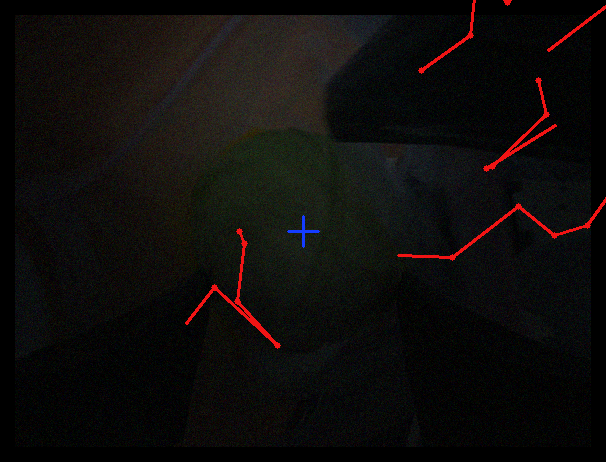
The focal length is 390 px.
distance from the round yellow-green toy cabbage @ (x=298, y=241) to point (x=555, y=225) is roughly 27.6 centimetres
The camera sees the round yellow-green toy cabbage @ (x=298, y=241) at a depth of 13.0 centimetres.
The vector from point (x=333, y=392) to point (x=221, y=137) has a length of 27.5 centimetres.
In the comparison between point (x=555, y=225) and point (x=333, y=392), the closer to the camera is point (x=555, y=225).
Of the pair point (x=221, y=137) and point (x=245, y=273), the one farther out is point (x=221, y=137).
